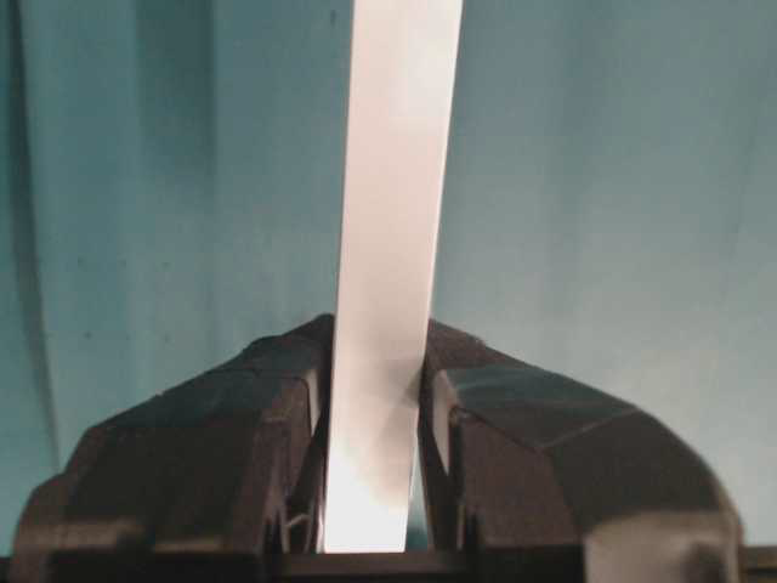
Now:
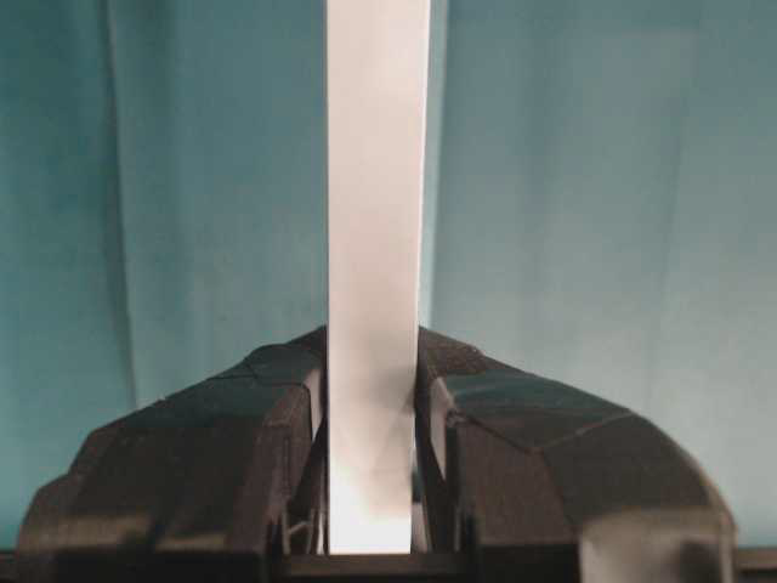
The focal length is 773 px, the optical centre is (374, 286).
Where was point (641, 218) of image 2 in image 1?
[702, 206]
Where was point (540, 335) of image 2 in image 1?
[570, 354]
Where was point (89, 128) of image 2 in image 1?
out of view
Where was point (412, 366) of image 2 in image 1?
moved
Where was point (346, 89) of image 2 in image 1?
moved
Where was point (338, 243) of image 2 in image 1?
moved
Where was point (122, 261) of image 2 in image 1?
[32, 259]
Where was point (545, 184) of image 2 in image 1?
[581, 161]
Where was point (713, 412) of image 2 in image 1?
out of view
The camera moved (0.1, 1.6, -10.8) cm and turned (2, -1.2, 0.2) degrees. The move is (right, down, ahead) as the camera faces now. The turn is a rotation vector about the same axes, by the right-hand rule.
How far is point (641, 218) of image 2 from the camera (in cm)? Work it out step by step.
Same point in image 1: (702, 206)
Lens distortion: small
With the camera's turn undone = (702, 206) rotated by (-2, 1.2, -0.2) degrees = (720, 231)
Shift in x = 720 - 641 = 79 px
Pixels from centre = 720 - 374 = 346 px
Depth = (focal length * move right - pixels from centre * move ahead) / shift = (773 * 0.1 - 346 * (-10.8)) / 79 = (77.3 - (-3736.8)) / 79 = 3814.1 / 79 = 48.3 cm
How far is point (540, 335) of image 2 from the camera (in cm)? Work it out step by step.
Same point in image 1: (570, 354)
Lens distortion: small
With the camera's turn undone = (570, 354) rotated by (-2, 1.2, -0.2) degrees = (588, 381)
Shift in x = 588 - 540 = 48 px
Pixels from centre = 588 - 374 = 214 px
Depth = (focal length * move right - pixels from centre * move ahead) / shift = (773 * 0.1 - 214 * (-10.8)) / 48 = (77.3 - (-2311.2)) / 48 = 2388.5 / 48 = 49.8 cm
